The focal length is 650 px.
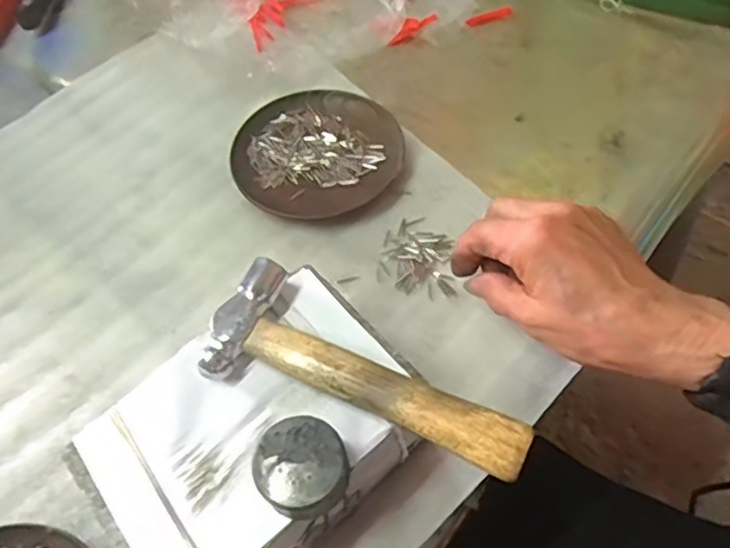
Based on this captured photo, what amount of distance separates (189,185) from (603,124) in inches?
11.46

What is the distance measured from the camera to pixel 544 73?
1.594ft

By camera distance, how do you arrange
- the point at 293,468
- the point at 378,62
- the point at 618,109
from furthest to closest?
the point at 378,62 → the point at 618,109 → the point at 293,468

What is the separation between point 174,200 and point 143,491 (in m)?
0.222

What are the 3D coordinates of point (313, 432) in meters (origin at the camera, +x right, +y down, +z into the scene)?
(-0.021, 0.065, 0.269)

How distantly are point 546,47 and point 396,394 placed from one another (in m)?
0.343

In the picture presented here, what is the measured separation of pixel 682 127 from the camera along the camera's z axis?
1.481 feet

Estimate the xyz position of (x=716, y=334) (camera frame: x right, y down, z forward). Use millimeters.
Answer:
(153, 26, 284)

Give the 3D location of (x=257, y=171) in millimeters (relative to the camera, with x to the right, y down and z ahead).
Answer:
(-73, -69, 443)

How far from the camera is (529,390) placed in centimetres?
34.8

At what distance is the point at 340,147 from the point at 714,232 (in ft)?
2.657

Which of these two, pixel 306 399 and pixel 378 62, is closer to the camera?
pixel 306 399

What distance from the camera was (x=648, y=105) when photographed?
0.459 metres

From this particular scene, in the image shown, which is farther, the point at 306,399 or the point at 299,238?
the point at 299,238

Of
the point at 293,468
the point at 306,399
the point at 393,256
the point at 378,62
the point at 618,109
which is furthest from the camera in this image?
the point at 378,62

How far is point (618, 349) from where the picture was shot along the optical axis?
293mm

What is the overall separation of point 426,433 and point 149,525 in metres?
0.122

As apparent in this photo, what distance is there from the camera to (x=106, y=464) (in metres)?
0.288

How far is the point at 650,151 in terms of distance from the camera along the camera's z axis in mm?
443

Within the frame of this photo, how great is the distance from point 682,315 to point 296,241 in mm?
228

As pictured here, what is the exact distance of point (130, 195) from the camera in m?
0.451

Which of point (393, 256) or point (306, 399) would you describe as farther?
point (393, 256)

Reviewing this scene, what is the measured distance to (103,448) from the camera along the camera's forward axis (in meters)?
0.292
